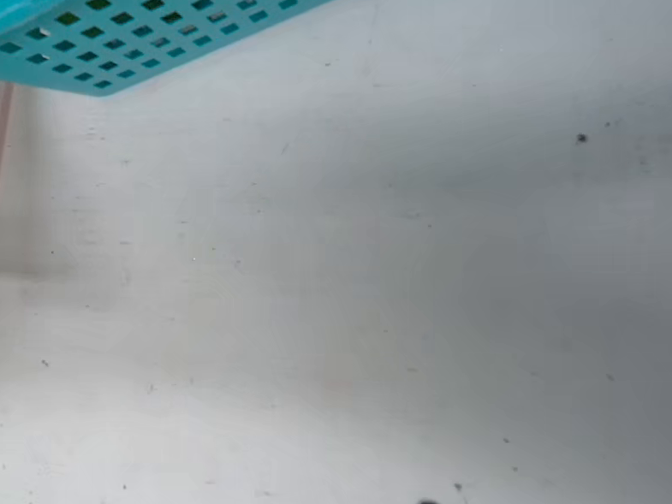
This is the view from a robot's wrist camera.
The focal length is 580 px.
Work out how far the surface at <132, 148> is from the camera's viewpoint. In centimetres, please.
21.5 centimetres

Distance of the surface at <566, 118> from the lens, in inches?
7.5 inches

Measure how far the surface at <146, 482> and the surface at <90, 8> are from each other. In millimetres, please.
148 millimetres

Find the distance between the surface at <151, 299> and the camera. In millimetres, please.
205 millimetres

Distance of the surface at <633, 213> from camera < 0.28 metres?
yep

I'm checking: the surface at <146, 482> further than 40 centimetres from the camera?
nope

